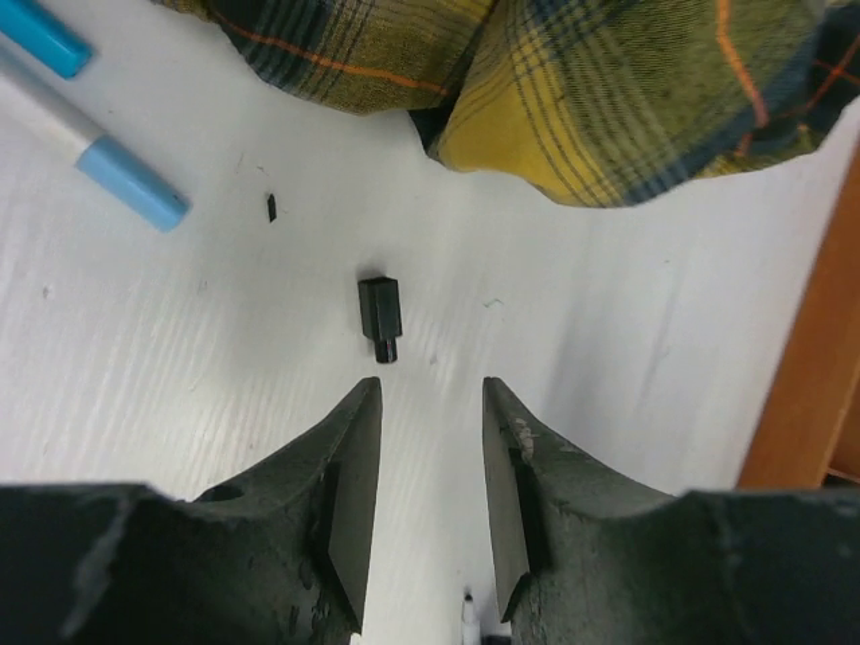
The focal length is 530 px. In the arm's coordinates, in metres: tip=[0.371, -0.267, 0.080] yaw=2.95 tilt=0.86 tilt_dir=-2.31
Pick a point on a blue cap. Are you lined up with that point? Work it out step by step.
Blue cap: at (109, 164)
Where the gripper would land if lowered vertically: (340, 345)
Gap right in the image: about -0.072 m
Gap up in the image: about 0.063 m
Image right, in the arm's axes = (cos(yaw), sin(yaw)) = (cos(2.95), sin(2.95)) = (-0.982, 0.190)
Image up, in the arm's axes = (-sin(yaw), cos(yaw)) = (-0.190, -0.982)
Move = gap right * image right + gap up * image up = -0.072 * (-0.982, 0.190) + 0.063 * (-0.190, -0.982) = (0.059, -0.076) m
New position = tip + move = (0.371, -0.267) + (0.059, -0.076) = (0.430, -0.343) m
Length of the move = sqrt(0.059^2 + (-0.076)^2) = 0.096 m
Lined up (within 0.02 m)? 0.096 >= 0.02, so no
